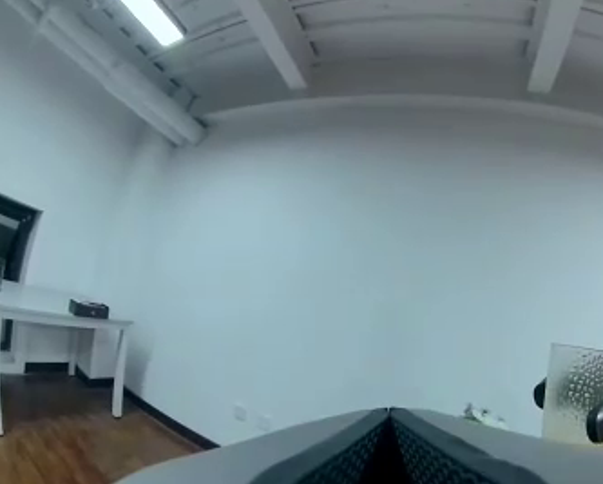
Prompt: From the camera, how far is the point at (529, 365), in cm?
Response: approximately 95.6 cm

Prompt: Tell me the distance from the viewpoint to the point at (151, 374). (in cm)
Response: approximately 215.3 cm

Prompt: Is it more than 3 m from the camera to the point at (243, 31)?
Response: no

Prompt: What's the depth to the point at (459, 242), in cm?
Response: approximately 132.8 cm

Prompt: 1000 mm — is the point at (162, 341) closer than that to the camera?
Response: no

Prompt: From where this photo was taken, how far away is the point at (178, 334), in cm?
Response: approximately 210.2 cm

